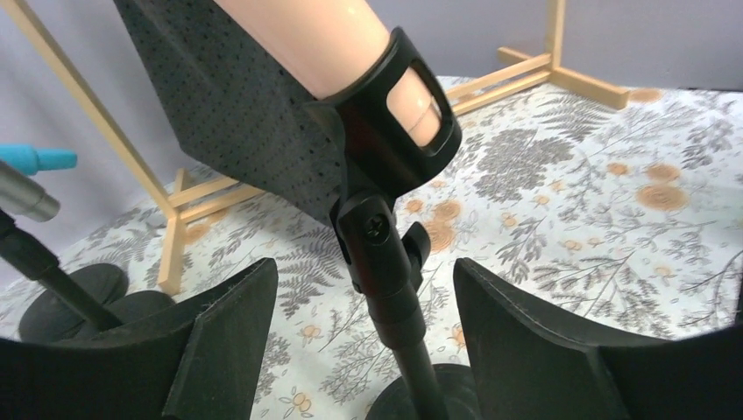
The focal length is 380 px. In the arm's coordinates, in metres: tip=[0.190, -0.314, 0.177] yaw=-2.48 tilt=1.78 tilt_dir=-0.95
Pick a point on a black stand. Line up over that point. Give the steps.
Black stand: pixel (391, 166)
Going straight down, the gripper lands at: (367, 261)
Offset right in the image ≈ 0.018 m
Offset up in the image ≈ 0.000 m
Image right, in the arm's axes = (cos(yaw), sin(yaw)) = (cos(-2.48), sin(-2.48)) = (-0.789, -0.614)
Image up, in the arm's axes = (-sin(yaw), cos(yaw)) = (0.614, -0.789)
Move = offset right × image right + offset up × image up = 0.018 × (-0.789, -0.614) + 0.000 × (0.614, -0.789) = (-0.014, -0.011) m
Goal = tip + move = (0.190, -0.314) + (-0.014, -0.011) = (0.176, -0.325) m
Distance to move = √((-0.014)² + (-0.011)²) = 0.018 m
Lined up to begin with (within 0.02 m)? 0.018 < 0.02, so yes
